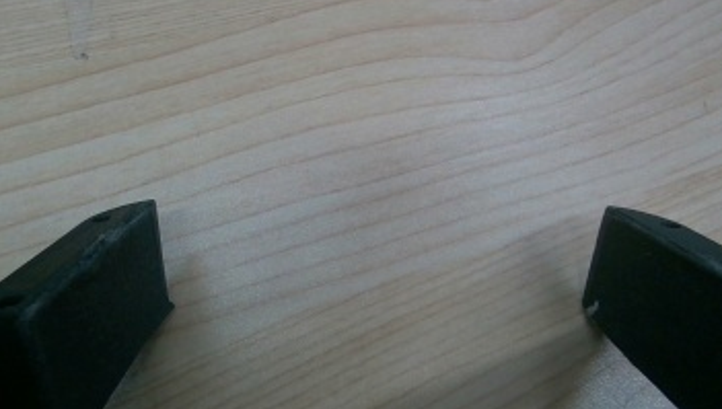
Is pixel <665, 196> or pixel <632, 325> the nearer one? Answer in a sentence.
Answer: Of pixel <665, 196> and pixel <632, 325>, the shallower in depth is pixel <632, 325>.
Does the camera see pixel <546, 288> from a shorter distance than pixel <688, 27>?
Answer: Yes.
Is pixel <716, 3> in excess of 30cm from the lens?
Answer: No.
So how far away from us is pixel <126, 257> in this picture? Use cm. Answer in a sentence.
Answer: Relative to the camera, pixel <126, 257> sits at a depth of 7.2cm.
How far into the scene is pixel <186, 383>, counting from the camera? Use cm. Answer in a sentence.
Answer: From the viewpoint of this photo, pixel <186, 383> is 8.8cm away.
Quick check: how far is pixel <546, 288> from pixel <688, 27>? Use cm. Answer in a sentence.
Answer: Measured in 3D, the distance from pixel <546, 288> to pixel <688, 27> is 9.8cm.
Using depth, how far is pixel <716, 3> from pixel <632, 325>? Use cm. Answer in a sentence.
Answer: In the real scene, pixel <716, 3> and pixel <632, 325> are separated by 12.2cm, point to point.
